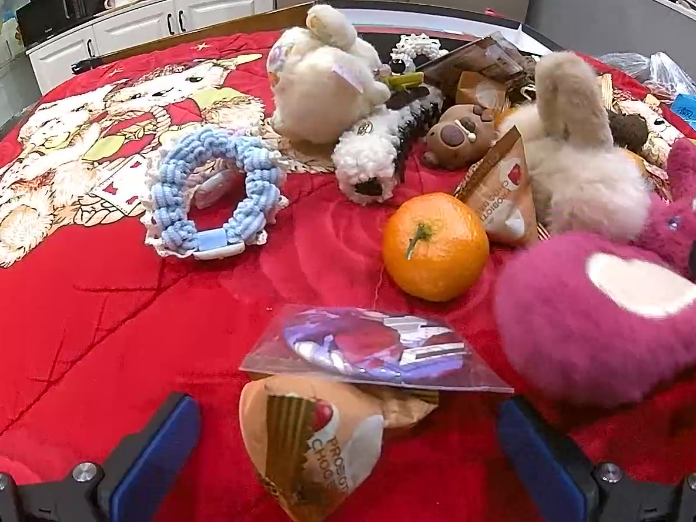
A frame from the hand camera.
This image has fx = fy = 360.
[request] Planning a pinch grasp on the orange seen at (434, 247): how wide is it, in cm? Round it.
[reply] Around 4 centimeters
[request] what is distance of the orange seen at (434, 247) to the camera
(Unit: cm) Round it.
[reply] Around 12 centimeters
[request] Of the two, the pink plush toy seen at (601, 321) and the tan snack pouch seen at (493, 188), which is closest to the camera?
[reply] The pink plush toy
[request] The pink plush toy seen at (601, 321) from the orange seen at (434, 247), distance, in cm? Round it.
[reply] Around 6 centimeters
